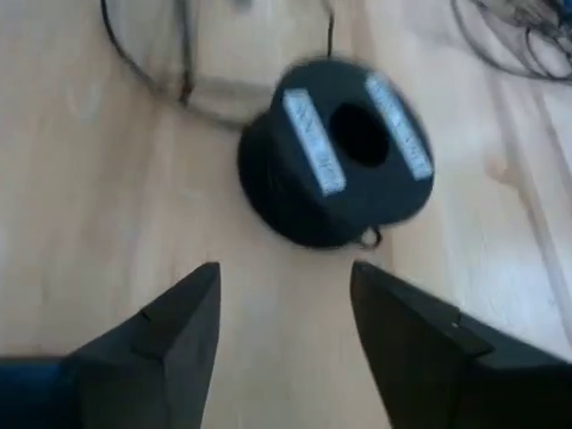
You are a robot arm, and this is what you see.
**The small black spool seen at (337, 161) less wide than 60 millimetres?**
No

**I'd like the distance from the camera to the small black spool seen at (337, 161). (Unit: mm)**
126

